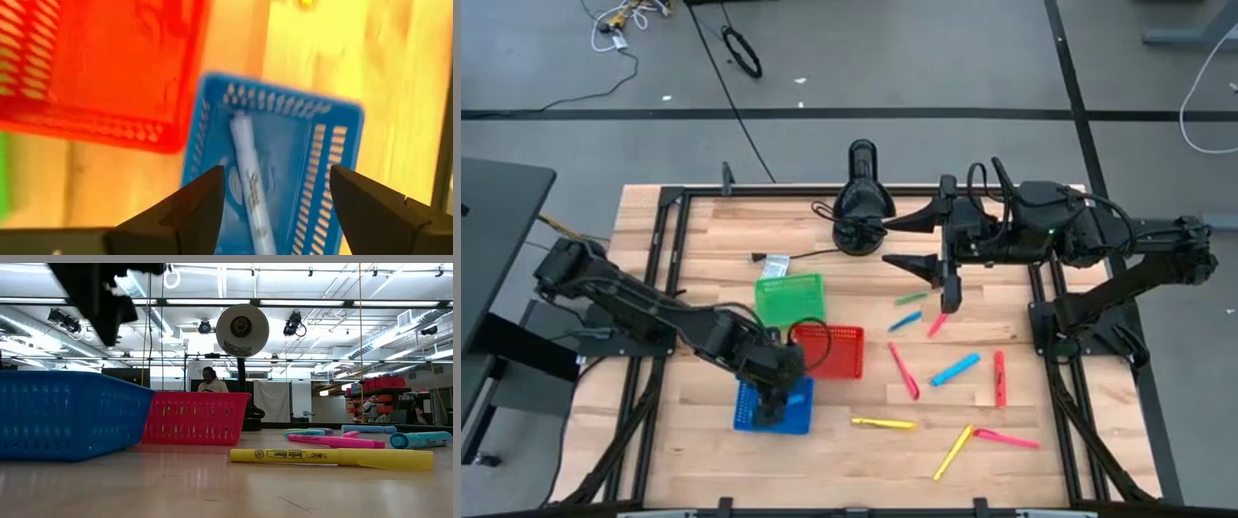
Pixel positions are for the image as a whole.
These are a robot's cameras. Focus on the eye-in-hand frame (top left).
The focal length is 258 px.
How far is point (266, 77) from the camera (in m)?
0.221
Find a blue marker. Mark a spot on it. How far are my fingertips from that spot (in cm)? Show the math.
Where the fingertips would meet: pixel (280, 178), depth: about 11.0 cm
Blue marker: pixel (250, 186), depth: about 20.6 cm
Forward = object depth - fingertip depth = 20.6 - 11.0 = 9.6 cm
Right of the fingertips: about -1.5 cm
Down from the fingertips: about 2.3 cm
Straight-line distance = sqrt(forward^2 + right^2 + down^2) = sqrt(9.6^2 + (-1.5)^2 + 2.3^2) = 10.0 cm
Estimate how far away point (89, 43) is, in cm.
18.6
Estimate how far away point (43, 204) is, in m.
0.187
